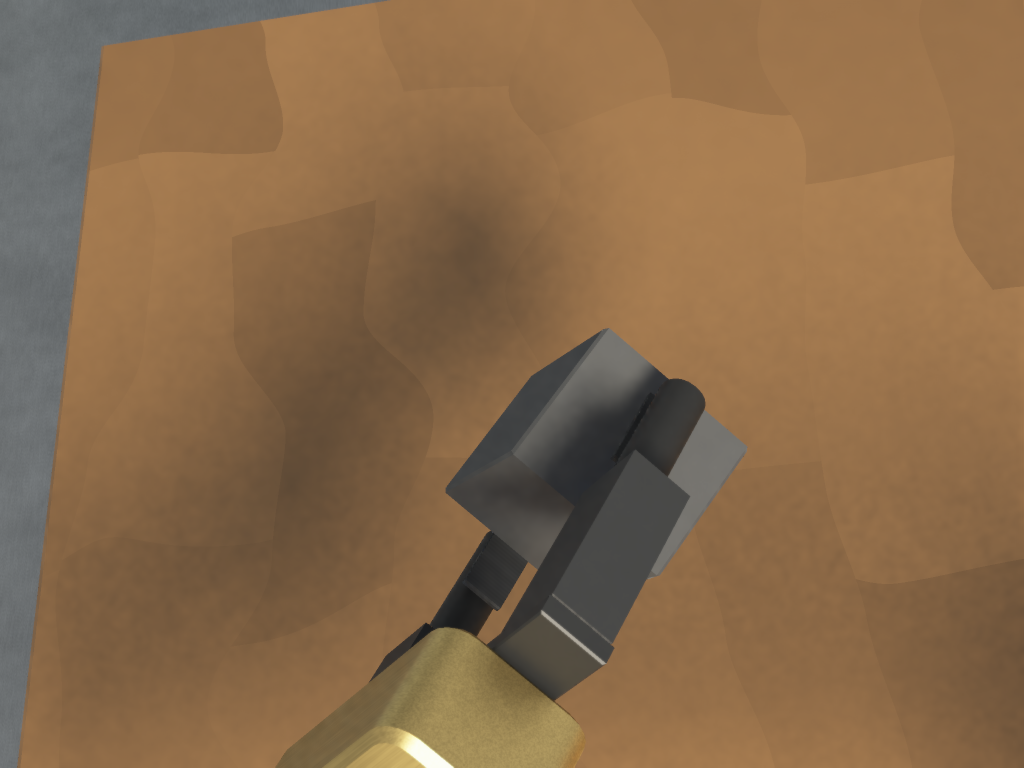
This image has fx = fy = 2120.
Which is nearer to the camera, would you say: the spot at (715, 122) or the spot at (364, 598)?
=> the spot at (364, 598)
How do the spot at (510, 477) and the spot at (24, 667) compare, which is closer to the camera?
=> the spot at (510, 477)
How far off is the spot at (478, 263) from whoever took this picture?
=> about 82.8 centimeters
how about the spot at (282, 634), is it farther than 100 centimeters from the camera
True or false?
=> false
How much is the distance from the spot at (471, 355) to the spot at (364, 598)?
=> about 11.1 centimeters
